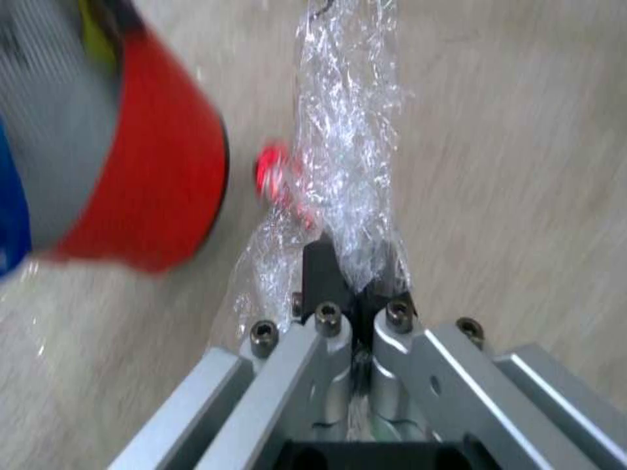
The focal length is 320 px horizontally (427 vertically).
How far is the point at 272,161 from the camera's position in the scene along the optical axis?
1.330 ft

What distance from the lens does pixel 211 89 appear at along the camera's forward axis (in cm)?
62.1

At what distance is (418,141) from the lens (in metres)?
0.43

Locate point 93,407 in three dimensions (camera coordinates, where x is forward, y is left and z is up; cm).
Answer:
(37.9, 26.6, -15.4)

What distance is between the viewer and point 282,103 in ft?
1.78

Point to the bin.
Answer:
(130, 190)

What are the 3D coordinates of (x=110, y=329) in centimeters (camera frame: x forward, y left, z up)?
(42.7, 27.5, -9.4)

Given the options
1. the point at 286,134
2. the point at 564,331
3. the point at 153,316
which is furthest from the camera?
the point at 286,134

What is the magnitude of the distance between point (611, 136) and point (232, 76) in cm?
58.1

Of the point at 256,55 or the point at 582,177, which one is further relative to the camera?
the point at 256,55

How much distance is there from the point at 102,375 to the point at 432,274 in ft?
1.34

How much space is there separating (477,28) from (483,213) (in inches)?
11.00

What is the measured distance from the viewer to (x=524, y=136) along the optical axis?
39.3 centimetres

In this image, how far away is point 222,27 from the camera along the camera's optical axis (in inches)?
28.77

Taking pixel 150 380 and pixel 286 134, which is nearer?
pixel 150 380

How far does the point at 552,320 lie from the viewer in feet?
0.97

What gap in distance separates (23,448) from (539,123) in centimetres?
69.4

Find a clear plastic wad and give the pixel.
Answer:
(349, 156)

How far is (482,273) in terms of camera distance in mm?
331
